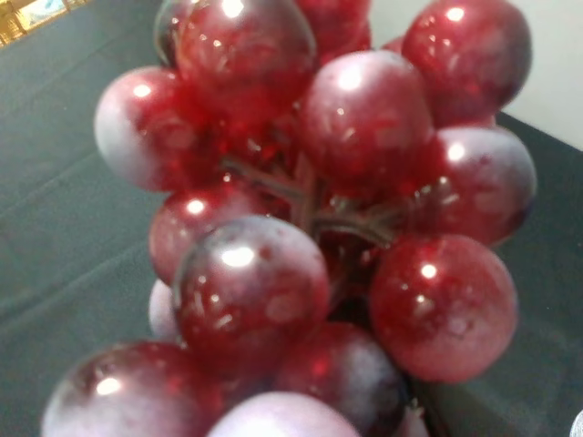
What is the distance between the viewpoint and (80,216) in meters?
0.448

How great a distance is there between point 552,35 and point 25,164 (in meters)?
0.450

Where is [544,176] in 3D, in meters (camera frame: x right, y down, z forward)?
(0.198, -0.036, 0.430)

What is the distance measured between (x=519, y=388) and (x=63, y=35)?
0.595m

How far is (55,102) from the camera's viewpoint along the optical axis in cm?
55.4

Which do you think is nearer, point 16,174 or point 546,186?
point 546,186

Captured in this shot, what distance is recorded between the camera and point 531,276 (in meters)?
0.371

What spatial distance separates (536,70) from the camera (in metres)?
0.448

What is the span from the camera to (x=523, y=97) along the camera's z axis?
47.2 centimetres

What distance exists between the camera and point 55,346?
1.223ft

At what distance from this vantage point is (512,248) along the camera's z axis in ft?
1.271

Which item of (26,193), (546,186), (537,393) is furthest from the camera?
(26,193)

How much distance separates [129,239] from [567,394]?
31.5cm

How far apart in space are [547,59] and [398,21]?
0.514 ft

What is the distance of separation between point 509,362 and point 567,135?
0.700 feet

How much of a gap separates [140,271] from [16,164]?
0.186 m

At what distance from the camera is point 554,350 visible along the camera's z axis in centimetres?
33.5

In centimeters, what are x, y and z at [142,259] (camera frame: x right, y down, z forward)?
(-11.0, 2.8, 41.2)

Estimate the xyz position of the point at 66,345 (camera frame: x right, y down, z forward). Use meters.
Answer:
(-0.149, 0.083, 0.373)

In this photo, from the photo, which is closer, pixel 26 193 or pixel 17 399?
pixel 17 399

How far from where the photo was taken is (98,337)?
0.375m

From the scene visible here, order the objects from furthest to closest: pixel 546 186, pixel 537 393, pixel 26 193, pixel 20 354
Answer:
pixel 26 193, pixel 546 186, pixel 20 354, pixel 537 393

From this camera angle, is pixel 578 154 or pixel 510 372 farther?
pixel 578 154
